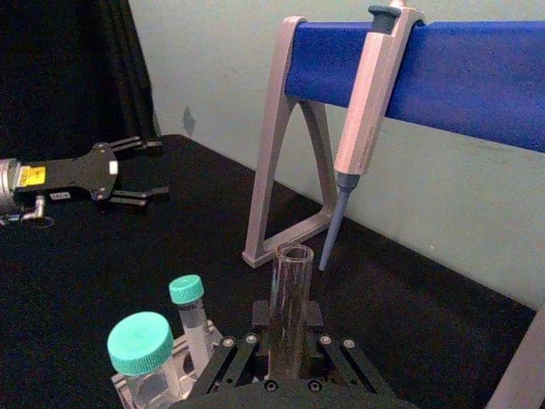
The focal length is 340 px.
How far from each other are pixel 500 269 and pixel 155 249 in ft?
1.362

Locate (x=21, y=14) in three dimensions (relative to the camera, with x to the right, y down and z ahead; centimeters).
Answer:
(-54.0, -41.2, 72.3)

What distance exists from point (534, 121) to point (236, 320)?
29.4 centimetres

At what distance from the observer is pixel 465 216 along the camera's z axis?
37.0 centimetres

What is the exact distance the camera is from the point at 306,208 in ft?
1.742

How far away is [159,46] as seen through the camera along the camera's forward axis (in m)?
0.785

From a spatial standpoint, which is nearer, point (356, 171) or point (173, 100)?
point (356, 171)

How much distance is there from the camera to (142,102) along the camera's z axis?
920 mm

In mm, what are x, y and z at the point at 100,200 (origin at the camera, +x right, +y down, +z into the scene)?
(-172, -4, 338)

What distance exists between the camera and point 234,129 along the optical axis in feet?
2.208

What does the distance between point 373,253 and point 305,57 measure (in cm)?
25.1

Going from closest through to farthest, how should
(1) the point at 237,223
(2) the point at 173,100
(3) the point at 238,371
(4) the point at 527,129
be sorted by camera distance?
(3) the point at 238,371
(4) the point at 527,129
(1) the point at 237,223
(2) the point at 173,100

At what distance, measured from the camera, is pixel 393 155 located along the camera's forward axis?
0.410 m

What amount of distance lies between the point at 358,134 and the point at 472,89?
0.252 feet

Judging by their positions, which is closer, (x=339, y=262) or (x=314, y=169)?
(x=339, y=262)

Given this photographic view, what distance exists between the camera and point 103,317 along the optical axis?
35.2 centimetres

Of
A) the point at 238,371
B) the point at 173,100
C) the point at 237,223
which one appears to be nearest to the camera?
the point at 238,371

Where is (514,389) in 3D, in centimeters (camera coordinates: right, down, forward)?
(15.6, 11.8, 21.2)

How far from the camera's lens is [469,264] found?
0.385m

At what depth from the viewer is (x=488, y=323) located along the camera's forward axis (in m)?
0.329

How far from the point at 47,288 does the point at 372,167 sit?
429 mm

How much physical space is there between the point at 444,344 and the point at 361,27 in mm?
291

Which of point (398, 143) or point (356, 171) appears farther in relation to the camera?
point (398, 143)
